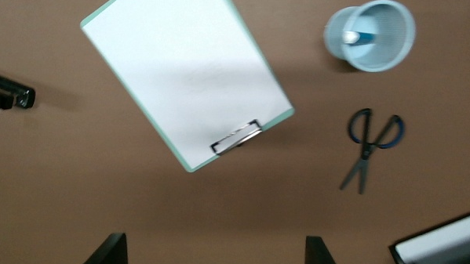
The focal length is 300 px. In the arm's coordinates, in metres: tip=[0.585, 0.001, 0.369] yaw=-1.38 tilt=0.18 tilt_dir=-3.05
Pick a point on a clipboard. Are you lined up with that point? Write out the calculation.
Clipboard: at (171, 35)
Going straight down, the gripper lands at: (233, 105)
Gap right in the picture: about -0.098 m
Gap up in the picture: about 0.115 m
Picture right, in the arm's axes = (cos(yaw), sin(yaw)) = (cos(-1.38), sin(-1.38)) = (0.190, -0.982)
Picture up, in the arm's axes = (-sin(yaw), cos(yaw)) = (0.982, 0.190)
Move = gap right * picture right + gap up * picture up = -0.098 * (0.190, -0.982) + 0.115 * (0.982, 0.190) = (0.094, 0.118) m
New position = tip + move = (0.585, 0.001) + (0.094, 0.118) = (0.679, 0.119) m
Length of the move = sqrt(0.094^2 + 0.118^2) = 0.151 m
Lined up (within 0.02 m)? 0.151 >= 0.02, so no
